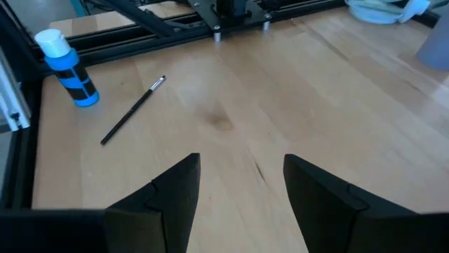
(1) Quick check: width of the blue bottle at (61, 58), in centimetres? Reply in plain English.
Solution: The blue bottle at (61, 58) measures 3.3 centimetres across.
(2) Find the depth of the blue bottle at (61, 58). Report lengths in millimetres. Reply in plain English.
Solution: The camera is separated from the blue bottle at (61, 58) by 264 millimetres.
